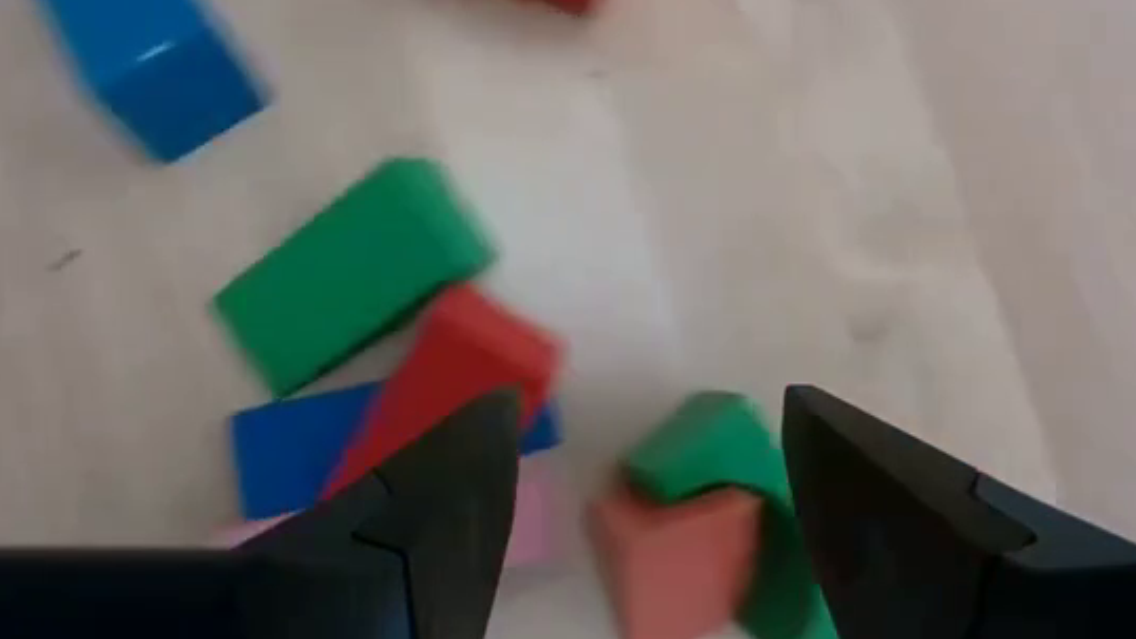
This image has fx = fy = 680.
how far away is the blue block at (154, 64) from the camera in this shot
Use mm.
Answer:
approx. 148 mm
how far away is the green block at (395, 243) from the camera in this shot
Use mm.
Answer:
approx. 153 mm
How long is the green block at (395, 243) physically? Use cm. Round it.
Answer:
approx. 6 cm
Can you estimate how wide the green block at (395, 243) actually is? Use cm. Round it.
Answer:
approx. 3 cm
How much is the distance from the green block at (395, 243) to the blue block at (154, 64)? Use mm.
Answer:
approx. 65 mm
